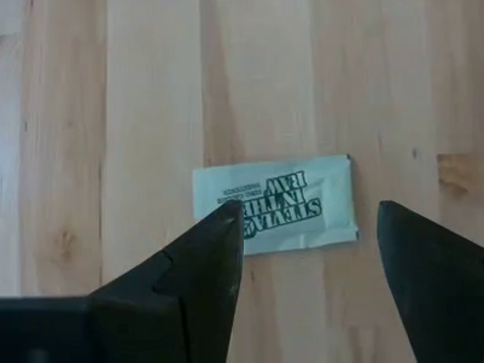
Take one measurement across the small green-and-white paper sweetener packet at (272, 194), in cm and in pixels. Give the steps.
Real size ≈ 3.3 cm
Edges: (269, 163), (278, 249)
Size in the image = √((278 - 269)² + (249 - 163)²) = 86 px
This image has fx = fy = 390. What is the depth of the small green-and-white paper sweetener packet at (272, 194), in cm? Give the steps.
Distance = focal length · real size / size in the image = 390 · 3.3 / 86 = 15.0 cm
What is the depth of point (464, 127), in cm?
14.3
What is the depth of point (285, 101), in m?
0.155
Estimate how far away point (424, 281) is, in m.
0.079
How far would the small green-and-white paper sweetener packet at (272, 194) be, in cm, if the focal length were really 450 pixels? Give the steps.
Distance = focal length · real size / size in the image = 450 · 3.3 / 86 = 17.3 cm
